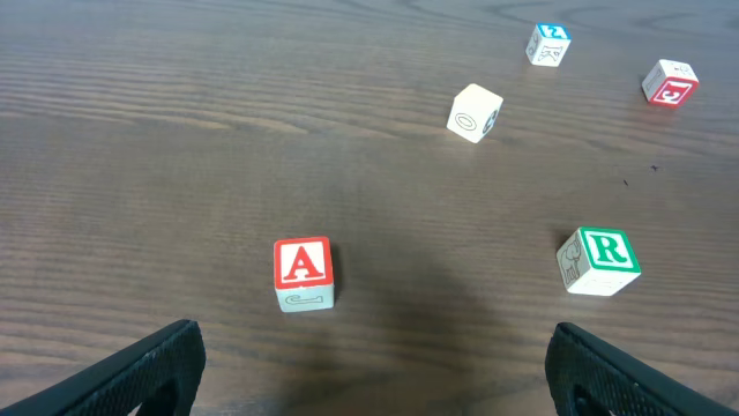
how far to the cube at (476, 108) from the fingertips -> 23.9 centimetres
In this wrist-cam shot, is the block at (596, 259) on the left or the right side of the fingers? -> right
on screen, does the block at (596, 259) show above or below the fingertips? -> above
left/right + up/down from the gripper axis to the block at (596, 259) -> right 12.9 centimetres and down 4.7 centimetres
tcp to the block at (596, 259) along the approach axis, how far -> 10.9 centimetres
